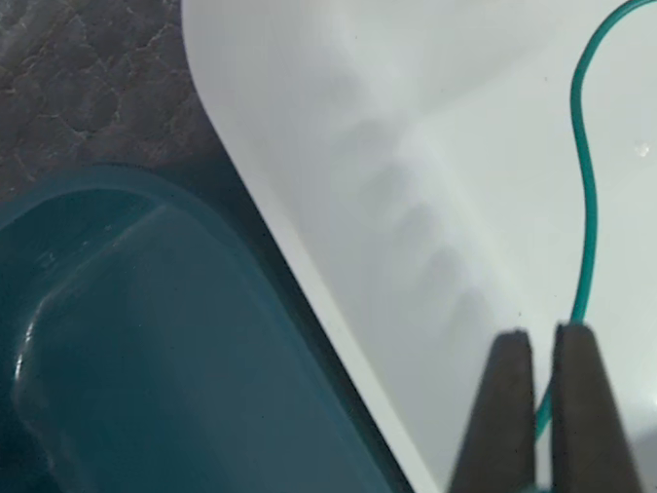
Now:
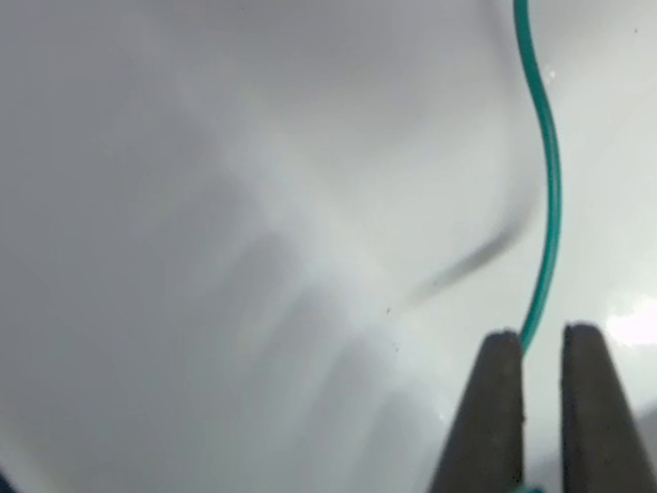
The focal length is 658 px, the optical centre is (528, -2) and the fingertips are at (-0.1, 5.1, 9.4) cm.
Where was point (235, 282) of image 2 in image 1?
[428, 275]
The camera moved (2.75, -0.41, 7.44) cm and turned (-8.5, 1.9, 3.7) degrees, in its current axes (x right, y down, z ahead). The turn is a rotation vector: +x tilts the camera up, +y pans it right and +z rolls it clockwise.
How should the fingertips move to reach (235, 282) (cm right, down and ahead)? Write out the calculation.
Same point in image 1: (428, 275)
Lens distortion: small
Corrected for the turn = (428, 275) rotated by (8.5, -1.9, -3.7) degrees = (425, 173)
Parallax in x = 425 - 235 = 190 px
Pixels from centre = 425 - 528 = -103 px
Depth = (focal length × move right - pixels from centre × move ahead) / parallax = (658 × 2.75 - (-103) × 7.44) / 190 = (1809.5 - (-766.32)) / 190 = 2575.82 / 190 = 13.6 cm
Right of the camera ≈ -6.1 cm
Down from the camera ≈ 5.5 cm
From the fingertips = (right, down, depth) - fingertips = (-6.1, 5.5, 13.6) - (-0.1, 5.1, 9.4) = (-6.0, 0.4, 4.2) cm
Is that point where the fingertips would close? no
